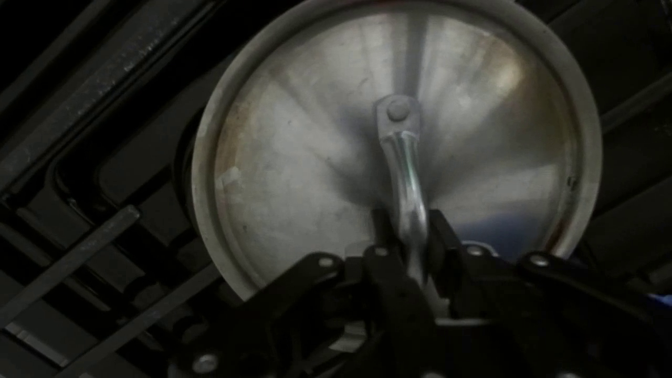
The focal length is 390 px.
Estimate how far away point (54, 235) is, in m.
0.226
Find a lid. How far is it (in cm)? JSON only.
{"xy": [290, 180], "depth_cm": 17.6}
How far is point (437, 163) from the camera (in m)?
0.170
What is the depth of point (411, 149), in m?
0.160
